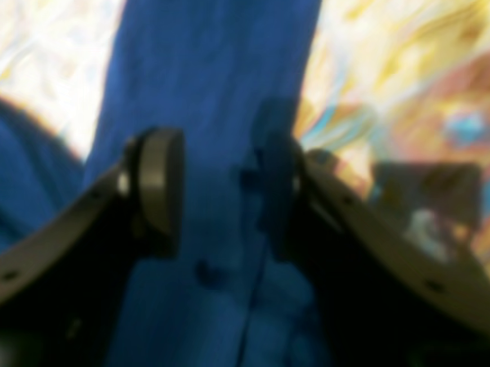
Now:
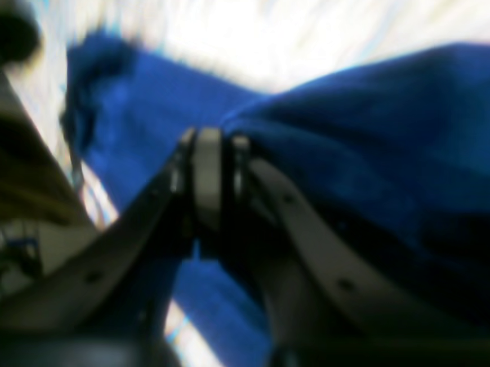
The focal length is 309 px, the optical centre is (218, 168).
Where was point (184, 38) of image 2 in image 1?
out of view
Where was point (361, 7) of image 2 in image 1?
[14, 4]
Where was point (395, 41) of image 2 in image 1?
[35, 24]
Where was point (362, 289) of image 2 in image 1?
on the gripper
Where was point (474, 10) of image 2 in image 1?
out of view
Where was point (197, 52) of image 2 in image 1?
out of view
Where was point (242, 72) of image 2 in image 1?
out of view
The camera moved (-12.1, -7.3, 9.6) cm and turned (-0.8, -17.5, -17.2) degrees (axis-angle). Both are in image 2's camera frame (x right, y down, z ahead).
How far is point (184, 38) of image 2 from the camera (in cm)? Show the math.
In image 1: out of view, so can't triangulate
Estimated depth ≈ 27.1 cm
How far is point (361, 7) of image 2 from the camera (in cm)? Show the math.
In image 1: (14, 4)
Lens distortion: small
Without the rotation = (14, 4) rotated by (0.8, 17.5, 17.2) degrees = (177, -17)
Disparity in x = 177 - 361 = -184 px
Pixels from centre = 177 - 218 = -41 px
Depth = (focal length · move right - pixels from centre · move ahead) / disparity = (309 · (-12.1) - (-41) · 9.6) / (-184) = (-3738.9 - (-393.6)) / (-184) = -3345.3 / (-184) = 18.2 cm
